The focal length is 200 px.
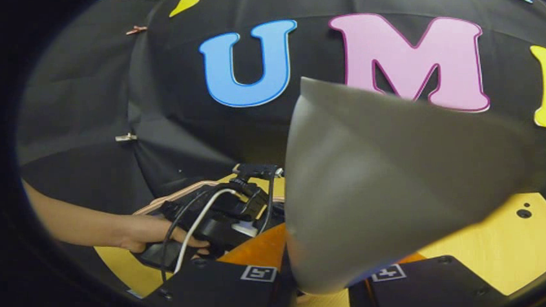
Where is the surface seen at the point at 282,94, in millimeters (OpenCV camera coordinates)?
(20, -181, 514)

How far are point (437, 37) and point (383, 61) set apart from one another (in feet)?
0.55

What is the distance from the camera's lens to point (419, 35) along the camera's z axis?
25.1 centimetres

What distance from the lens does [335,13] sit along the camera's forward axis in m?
0.33

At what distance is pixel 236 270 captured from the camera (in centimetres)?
7.1

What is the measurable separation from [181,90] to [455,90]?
829 mm

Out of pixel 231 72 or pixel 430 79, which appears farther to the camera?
pixel 231 72

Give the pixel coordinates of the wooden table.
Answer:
(505, 251)

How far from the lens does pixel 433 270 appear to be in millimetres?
45

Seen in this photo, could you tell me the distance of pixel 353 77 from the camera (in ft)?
1.27

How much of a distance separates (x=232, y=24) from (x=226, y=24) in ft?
0.09

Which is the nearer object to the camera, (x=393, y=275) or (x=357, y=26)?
(x=393, y=275)

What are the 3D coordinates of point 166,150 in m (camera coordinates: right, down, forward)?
(-0.489, -0.016, 0.769)

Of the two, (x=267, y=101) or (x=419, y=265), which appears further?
(x=267, y=101)

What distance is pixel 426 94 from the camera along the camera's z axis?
309 millimetres

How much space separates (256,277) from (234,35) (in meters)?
0.65

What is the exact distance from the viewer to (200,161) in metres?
0.81

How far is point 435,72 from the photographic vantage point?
0.895ft
